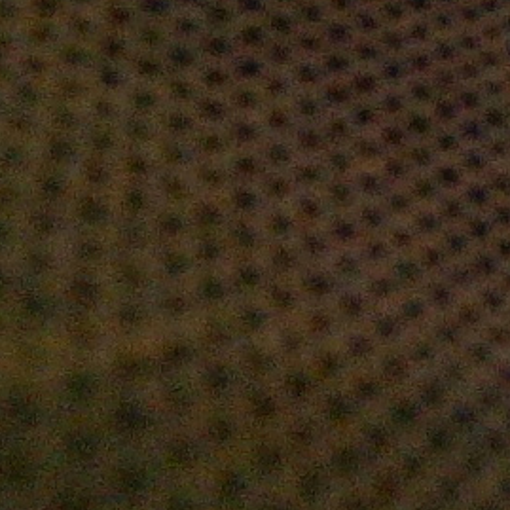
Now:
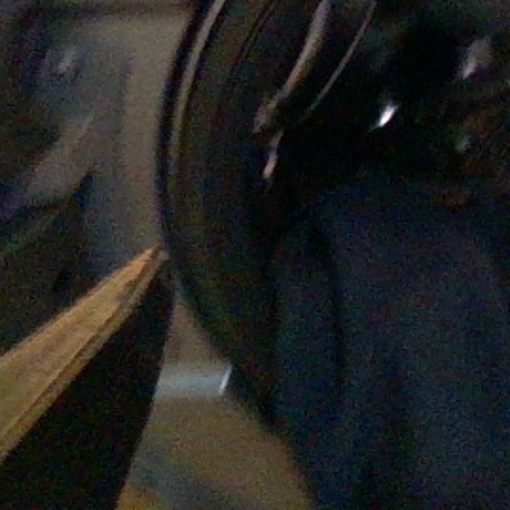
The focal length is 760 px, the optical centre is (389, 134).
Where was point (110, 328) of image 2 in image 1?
on the gripper
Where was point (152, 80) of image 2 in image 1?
out of view
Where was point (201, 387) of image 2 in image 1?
out of view
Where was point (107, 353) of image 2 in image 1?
on the gripper
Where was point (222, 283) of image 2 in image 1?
out of view
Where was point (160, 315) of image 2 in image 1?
on the gripper
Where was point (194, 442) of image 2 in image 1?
out of view
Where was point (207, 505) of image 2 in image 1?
out of view
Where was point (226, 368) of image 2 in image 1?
out of view
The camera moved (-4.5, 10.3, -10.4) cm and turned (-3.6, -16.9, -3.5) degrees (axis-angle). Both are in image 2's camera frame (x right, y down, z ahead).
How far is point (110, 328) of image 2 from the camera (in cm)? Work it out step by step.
Match in image 1: it moves with the camera, so can't triangulate
Estimated depth ≈ 8.0 cm
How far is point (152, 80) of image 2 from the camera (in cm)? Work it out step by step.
Match in image 1: out of view, so can't triangulate
Estimated depth ≈ 28.5 cm
